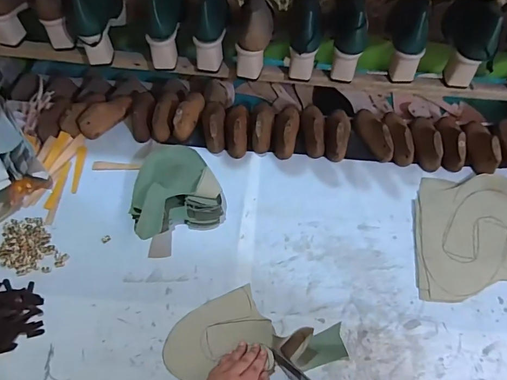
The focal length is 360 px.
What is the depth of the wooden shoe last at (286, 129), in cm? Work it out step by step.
Endpoints: (288, 105), (286, 159)
Real span ≈ 11.5 cm
Span in pixels = sqrt((288 - 286)^2 + (159 - 105)^2) = 54 px
Depth = focal length * real span / span in pixels = 360 * 11.5 / 54 = 76.7 cm
